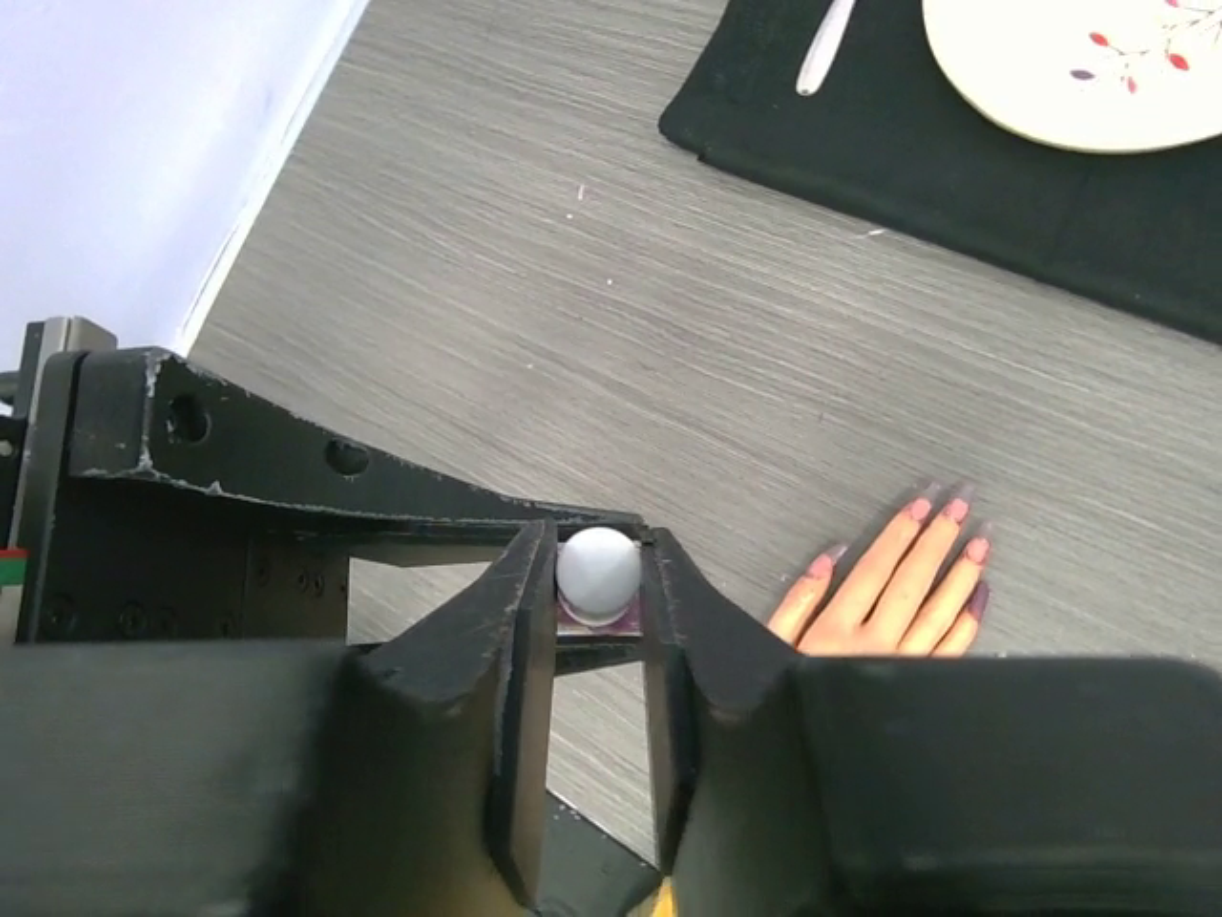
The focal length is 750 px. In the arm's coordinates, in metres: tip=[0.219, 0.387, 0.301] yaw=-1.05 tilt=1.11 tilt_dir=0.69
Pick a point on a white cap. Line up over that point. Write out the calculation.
White cap: pixel (600, 558)
Where the gripper would land: (774, 592)
Offset right in the image ≈ 0.006 m, after correcting for the viewing angle (in raw pixels, the point is left of the landing spot)
Offset up in the image ≈ -0.003 m
Image right, in the arm's axes = (cos(yaw), sin(yaw)) = (cos(-1.05), sin(-1.05)) = (0.498, -0.867)
Image up, in the arm's axes = (-sin(yaw), cos(yaw)) = (0.867, 0.498)
Move = offset right · image right + offset up · image up = 0.006 · (0.498, -0.867) + (-0.003) · (0.867, 0.498) = (0.000, -0.007) m
New position = tip + move = (0.219, 0.387) + (0.000, -0.007) = (0.219, 0.380) m
Length of the move = √(0.000² + (-0.007)²) = 0.007 m
Lined up already (within 0.02 m)? 0.007 < 0.02, so yes
